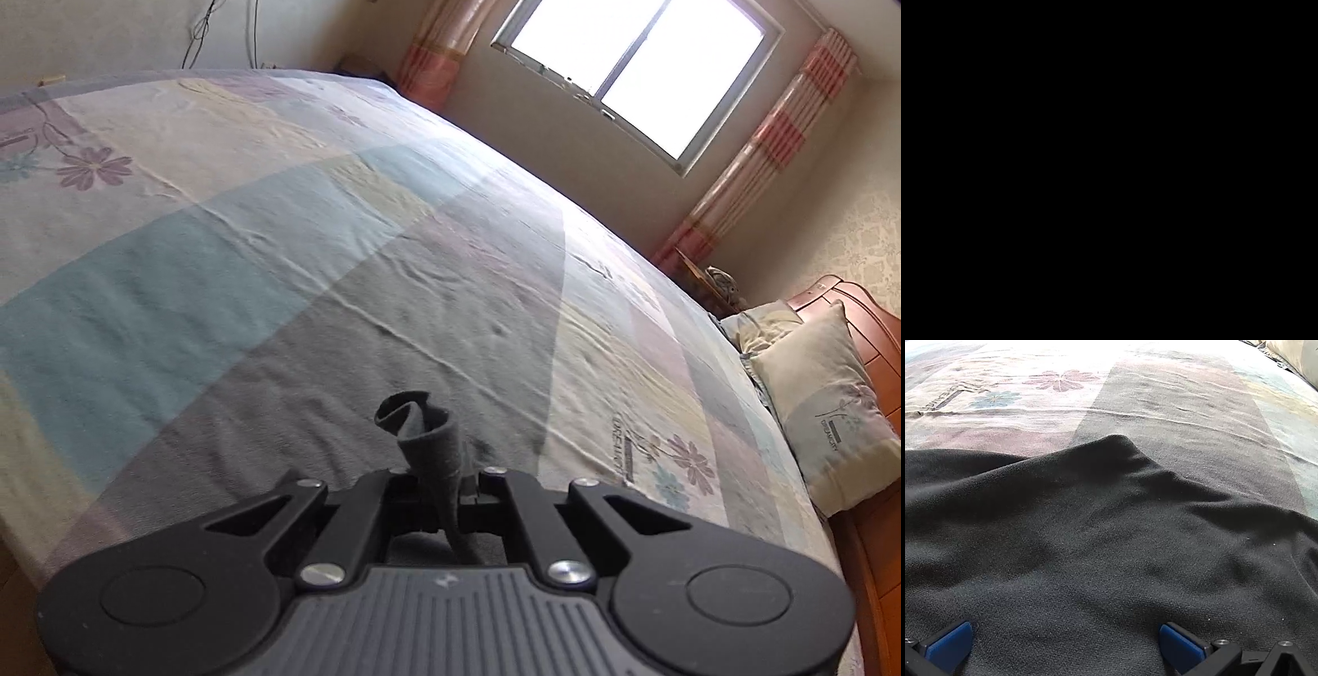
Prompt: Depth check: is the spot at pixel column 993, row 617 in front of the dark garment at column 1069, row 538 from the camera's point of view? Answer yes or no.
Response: yes

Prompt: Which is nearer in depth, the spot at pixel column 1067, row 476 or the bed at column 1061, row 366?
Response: the spot at pixel column 1067, row 476

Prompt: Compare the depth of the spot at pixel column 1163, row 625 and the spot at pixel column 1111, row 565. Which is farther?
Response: the spot at pixel column 1111, row 565

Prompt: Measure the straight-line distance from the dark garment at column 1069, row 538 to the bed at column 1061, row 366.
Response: 38.5 centimeters

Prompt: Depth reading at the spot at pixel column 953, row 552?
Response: 16.2 centimeters

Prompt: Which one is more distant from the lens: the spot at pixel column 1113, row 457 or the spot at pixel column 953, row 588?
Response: the spot at pixel column 1113, row 457

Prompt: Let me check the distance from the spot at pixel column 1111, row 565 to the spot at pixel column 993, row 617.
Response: 7.4 centimeters

